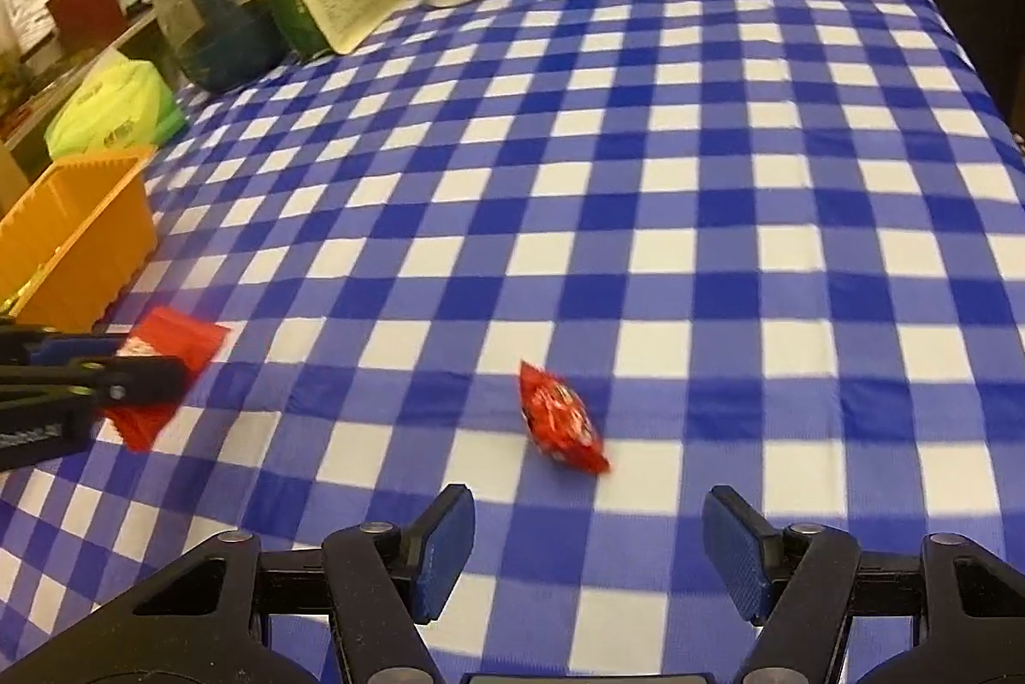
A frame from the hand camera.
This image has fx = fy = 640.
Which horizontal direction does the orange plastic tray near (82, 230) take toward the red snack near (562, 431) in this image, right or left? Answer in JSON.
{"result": "right"}
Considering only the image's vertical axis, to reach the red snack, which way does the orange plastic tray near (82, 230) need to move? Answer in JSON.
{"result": "down"}
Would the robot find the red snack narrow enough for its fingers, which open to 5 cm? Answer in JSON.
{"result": true}
